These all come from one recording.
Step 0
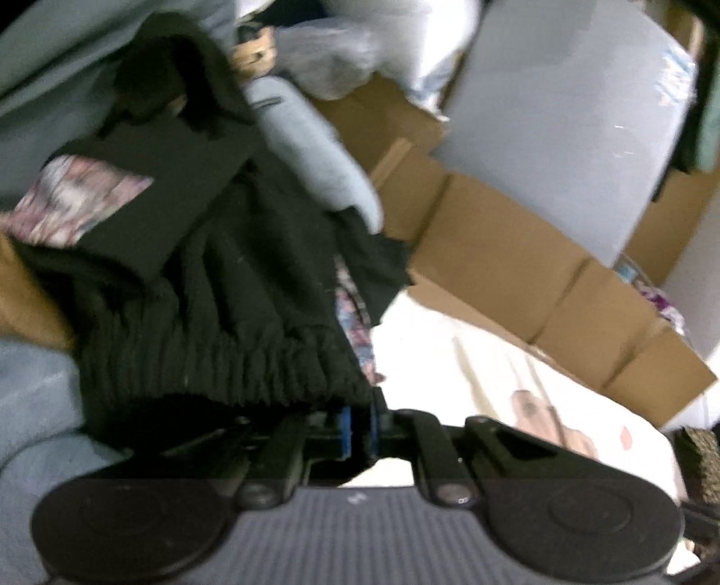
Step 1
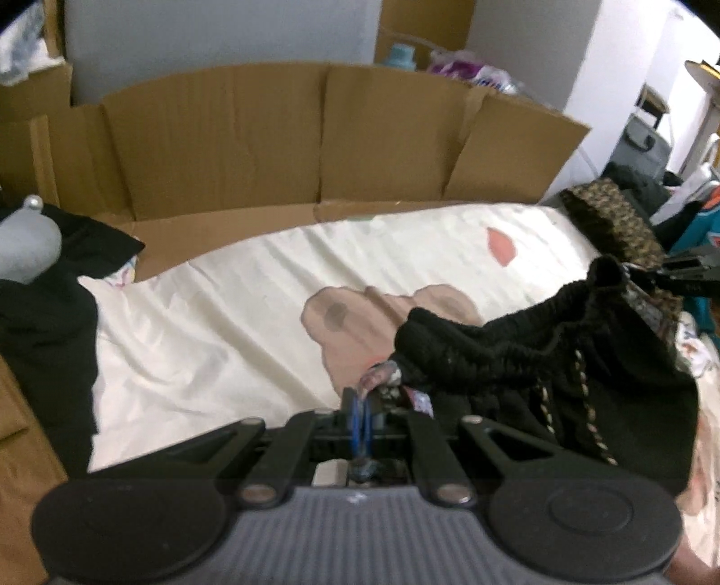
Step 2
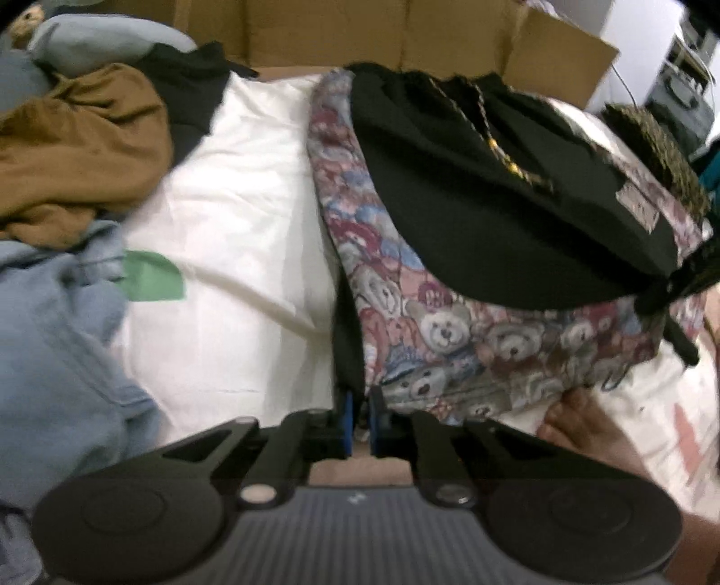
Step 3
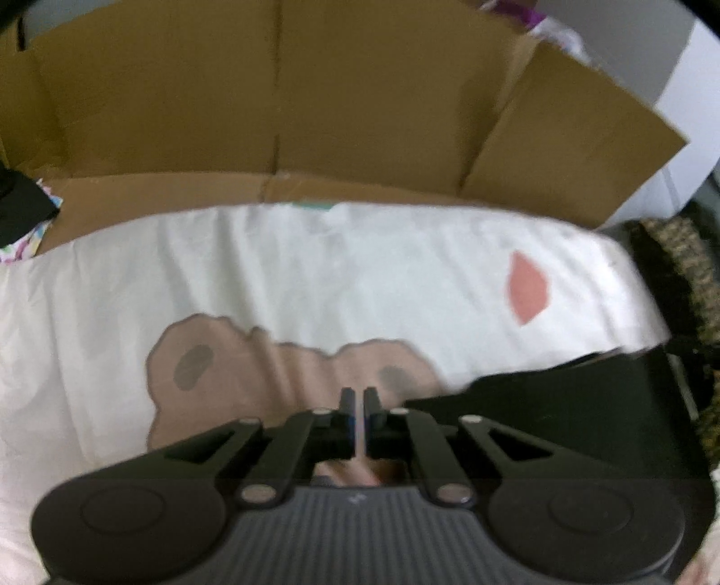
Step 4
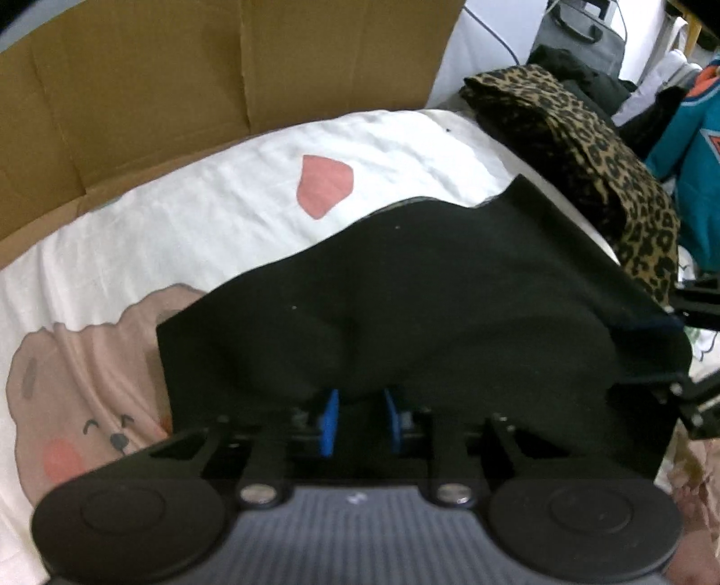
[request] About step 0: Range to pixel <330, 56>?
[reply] roughly 39.0 centimeters
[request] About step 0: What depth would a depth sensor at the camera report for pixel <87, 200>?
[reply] roughly 11.0 centimeters
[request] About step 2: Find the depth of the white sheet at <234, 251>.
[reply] roughly 24.4 centimeters
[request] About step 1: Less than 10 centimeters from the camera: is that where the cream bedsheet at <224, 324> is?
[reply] no
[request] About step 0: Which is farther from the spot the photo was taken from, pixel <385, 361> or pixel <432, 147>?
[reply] pixel <432, 147>
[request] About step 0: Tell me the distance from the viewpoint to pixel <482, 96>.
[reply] roughly 46.6 centimeters
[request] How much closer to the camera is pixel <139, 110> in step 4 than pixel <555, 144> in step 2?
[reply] 13.6 centimeters
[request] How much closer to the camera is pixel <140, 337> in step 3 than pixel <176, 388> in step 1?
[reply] 6.0 centimeters
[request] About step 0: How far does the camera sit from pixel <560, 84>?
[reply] roughly 39.9 centimeters
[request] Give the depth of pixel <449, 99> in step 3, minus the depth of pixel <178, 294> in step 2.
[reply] 3.4 centimeters
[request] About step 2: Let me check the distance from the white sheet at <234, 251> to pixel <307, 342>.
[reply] roughly 9.5 centimeters
